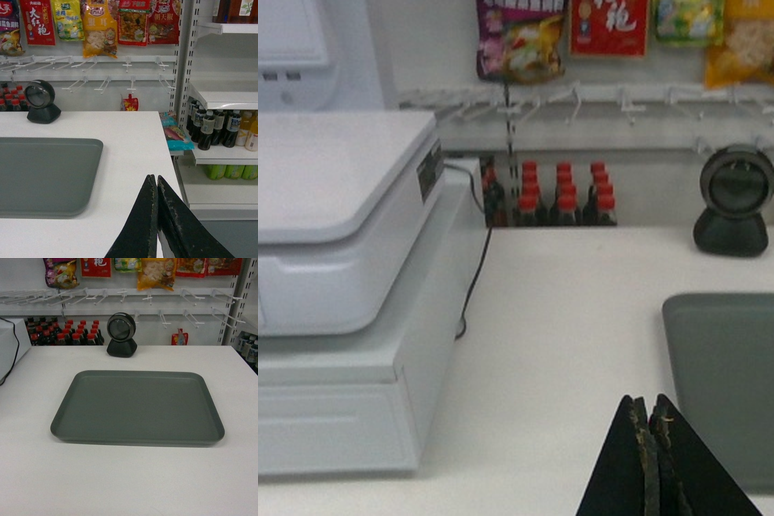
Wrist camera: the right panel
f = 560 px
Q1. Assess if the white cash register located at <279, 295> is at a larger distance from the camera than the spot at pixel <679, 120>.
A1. Nope.

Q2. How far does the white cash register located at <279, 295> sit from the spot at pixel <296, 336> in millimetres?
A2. 43 mm.

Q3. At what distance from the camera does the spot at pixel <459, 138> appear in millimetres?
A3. 1175 mm.

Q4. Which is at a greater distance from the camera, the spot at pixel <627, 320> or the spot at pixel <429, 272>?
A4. The spot at pixel <627, 320>.

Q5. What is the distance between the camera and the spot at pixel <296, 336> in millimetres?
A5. 373 mm.

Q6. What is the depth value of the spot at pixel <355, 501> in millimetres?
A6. 388 mm.

